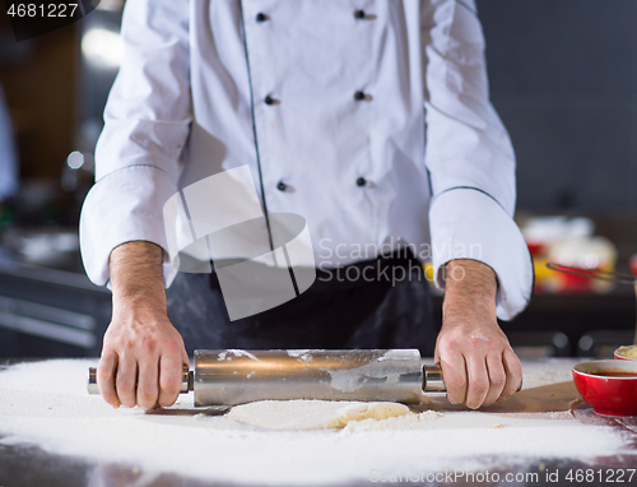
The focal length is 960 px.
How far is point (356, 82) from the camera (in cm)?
134.5
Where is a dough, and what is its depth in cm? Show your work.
Location: (312, 413)
Edges: (228, 416), (408, 411)
Size in pixels = sqrt((408 - 228)**2 + (416 - 411)**2) = 180 px
Physical size ~ 19.5 cm
Distance from the camera = focal length * physical size / size in pixels = 960 * 19.5 / 180 = 104.0 cm
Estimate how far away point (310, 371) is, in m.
1.071
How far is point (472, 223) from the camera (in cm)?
122.4
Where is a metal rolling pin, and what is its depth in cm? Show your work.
Location: (305, 375)
Edges: (88, 380), (440, 375)
Size in pixels = sqrt((440 - 88)**2 + (380 - 375)**2) = 352 px
Physical size ~ 39.5 cm
Distance from the camera = focal length * physical size / size in pixels = 960 * 39.5 / 352 = 107.7 cm
